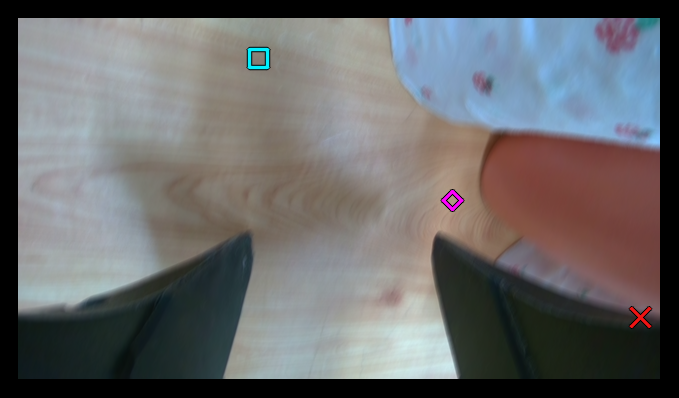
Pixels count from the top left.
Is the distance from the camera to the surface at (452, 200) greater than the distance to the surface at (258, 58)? yes
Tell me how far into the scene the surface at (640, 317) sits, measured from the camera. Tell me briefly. The surface at (640, 317) appears at a camera distance of 6.1 cm.
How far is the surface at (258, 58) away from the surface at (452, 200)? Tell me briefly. The distance from the surface at (258, 58) to the surface at (452, 200) is 12.9 cm.
